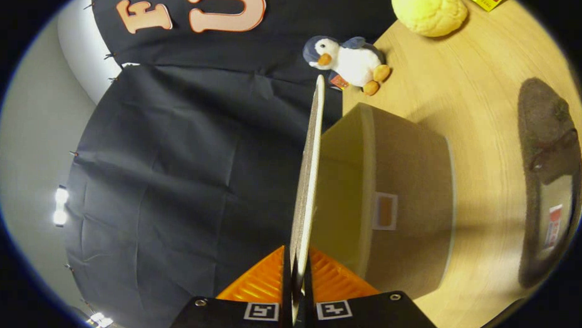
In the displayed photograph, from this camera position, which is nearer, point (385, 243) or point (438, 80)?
point (385, 243)

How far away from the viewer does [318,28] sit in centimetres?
58.9

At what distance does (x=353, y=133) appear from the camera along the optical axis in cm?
28.3

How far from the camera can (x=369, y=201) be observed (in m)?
0.17

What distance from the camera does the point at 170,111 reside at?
88.0 cm

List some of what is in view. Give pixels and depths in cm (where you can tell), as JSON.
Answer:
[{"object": "penguin plush", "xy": [347, 61], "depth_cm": 42.6}, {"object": "storage box", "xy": [407, 192], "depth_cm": 19.1}, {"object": "wooden table", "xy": [482, 92]}, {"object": "yellow round plush", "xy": [429, 6]}, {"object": "box lid", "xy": [308, 179]}, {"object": "dark shoe", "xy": [550, 179]}]

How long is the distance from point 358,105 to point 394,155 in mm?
78

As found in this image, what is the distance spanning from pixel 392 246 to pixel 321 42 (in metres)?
0.48

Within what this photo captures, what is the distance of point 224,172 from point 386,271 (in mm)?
781

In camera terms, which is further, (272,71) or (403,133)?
(272,71)

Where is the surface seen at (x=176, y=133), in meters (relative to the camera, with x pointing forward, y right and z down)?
(0.860, -0.540, -0.165)

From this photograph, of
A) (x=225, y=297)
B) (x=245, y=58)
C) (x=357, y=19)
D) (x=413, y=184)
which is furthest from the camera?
(x=245, y=58)

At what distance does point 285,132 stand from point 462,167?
0.77m

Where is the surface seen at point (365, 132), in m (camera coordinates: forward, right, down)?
(0.201, 0.077, -0.037)

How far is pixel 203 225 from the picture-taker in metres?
0.77

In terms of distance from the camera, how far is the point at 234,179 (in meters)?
0.84

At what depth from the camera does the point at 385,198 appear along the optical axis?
17.9 centimetres

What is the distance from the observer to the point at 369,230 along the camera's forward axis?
16.6 centimetres
